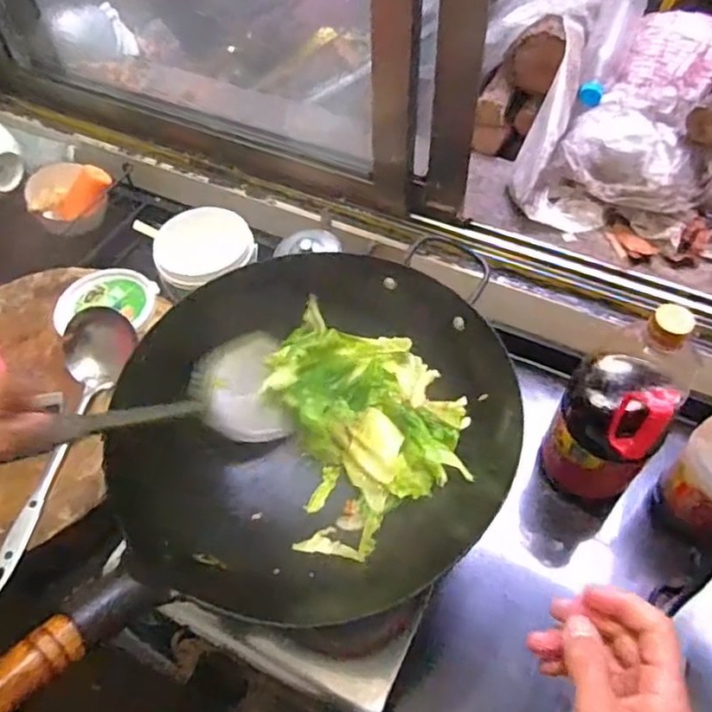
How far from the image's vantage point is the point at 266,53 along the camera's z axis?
1285 mm

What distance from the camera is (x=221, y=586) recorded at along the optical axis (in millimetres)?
579

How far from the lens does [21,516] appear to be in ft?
2.20

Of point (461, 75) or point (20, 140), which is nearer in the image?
point (461, 75)

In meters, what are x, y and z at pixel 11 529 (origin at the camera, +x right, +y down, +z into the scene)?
(-0.349, 0.175, 0.665)

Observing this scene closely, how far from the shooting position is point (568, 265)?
82.6cm

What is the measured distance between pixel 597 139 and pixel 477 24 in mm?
270

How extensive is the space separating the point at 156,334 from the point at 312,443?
18.6 centimetres

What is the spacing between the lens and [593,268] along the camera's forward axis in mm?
818

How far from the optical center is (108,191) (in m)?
0.93

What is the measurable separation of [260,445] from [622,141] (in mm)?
607

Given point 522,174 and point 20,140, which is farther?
point 20,140

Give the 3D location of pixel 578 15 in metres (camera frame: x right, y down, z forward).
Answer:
(0.316, -0.485, 0.862)

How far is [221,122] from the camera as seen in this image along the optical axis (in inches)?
36.19

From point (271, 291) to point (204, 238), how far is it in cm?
24.1

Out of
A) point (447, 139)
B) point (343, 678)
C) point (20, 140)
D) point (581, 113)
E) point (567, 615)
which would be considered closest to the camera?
point (567, 615)

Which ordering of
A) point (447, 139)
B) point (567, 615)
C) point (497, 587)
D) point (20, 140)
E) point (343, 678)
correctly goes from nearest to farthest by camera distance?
point (567, 615), point (343, 678), point (497, 587), point (447, 139), point (20, 140)

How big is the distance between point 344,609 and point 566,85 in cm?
70.8

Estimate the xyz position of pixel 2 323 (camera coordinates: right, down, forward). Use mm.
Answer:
(-456, -42, 832)

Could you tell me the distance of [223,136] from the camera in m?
0.91

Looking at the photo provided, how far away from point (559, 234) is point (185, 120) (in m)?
0.56

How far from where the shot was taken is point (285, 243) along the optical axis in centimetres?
79.2

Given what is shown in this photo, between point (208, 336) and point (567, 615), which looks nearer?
point (567, 615)
